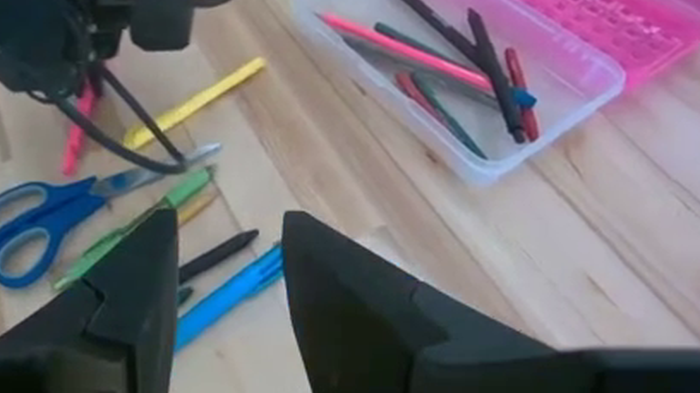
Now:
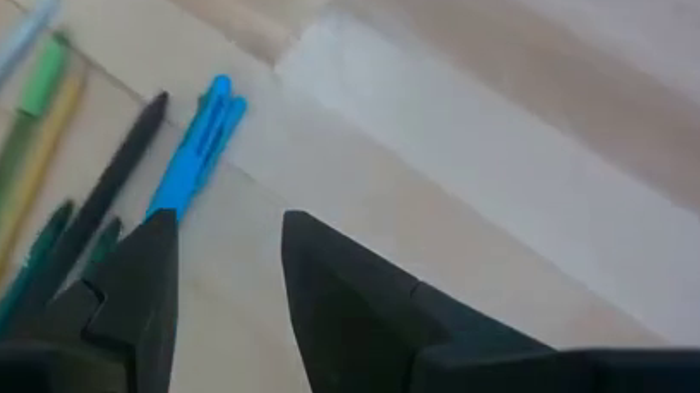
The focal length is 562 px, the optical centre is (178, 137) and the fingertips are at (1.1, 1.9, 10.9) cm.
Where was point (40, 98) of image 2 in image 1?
[180, 198]
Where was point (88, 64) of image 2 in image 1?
[218, 193]
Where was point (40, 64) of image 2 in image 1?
[189, 179]
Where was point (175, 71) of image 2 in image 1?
[268, 222]
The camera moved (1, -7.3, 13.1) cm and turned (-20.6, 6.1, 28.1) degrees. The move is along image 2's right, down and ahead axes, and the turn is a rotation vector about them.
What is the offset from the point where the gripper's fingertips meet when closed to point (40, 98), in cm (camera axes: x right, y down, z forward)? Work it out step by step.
Match in image 1: (180, 198)
Lens distortion: small
Corrected for the turn = (180, 198) rotated by (20.6, -6.1, -28.1) degrees = (100, 7)
Disparity in y = 7 − 98 = -91 px
Pixels from centre = 7 − 137 = -130 px
Depth = (focal length × move down − pixels from centre × move ahead) ÷ disparity = (562 × (-7.3) − (-130) × 13.1) ÷ (-91) = (-4102.6 − (-1703)) ÷ (-91) = -2399.6 ÷ (-91) = 26.4 cm
Right of the camera = (x − centre x) × depth ÷ focal length = (40 − 178) × 26.4 ÷ 562 = -6.5 cm
Down from the camera = (y − centre y) × depth ÷ focal length = (98 − 137) × 26.4 ÷ 562 = -1.8 cm
From the fingertips = (right, down, depth) − fingertips = (-6.5, -1.8, 26.4) − (1.1, 1.9, 10.9) = (-7.6, -3.7, 15.5) cm
Between the fingers? no
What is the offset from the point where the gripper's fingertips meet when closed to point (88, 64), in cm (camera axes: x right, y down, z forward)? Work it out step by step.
Match in image 1: (218, 193)
Lens distortion: small
Corrected for the turn = (218, 193) rotated by (20.6, -6.1, -28.1) degrees = (132, -16)
Disparity in y = -16 − 64 = -80 px
Pixels from centre = -16 − 137 = -153 px
Depth = (focal length × move down − pixels from centre × move ahead) ÷ disparity = (562 × (-7.3) − (-153) × 13.1) ÷ (-80) = (-4102.6 − (-2004.3)) ÷ (-80) = -2098.3 ÷ (-80) = 26.2 cm
Right of the camera = (x − centre x) × depth ÷ focal length = (88 − 178) × 26.2 ÷ 562 = -4.2 cm
Down from the camera = (y − centre y) × depth ÷ focal length = (64 − 137) × 26.2 ÷ 562 = -3.4 cm
From the fingertips = (right, down, depth) − fingertips = (-4.2, -3.4, 26.2) − (1.1, 1.9, 10.9) = (-5.3, -5.3, 15.3) cm
Between the fingers? no
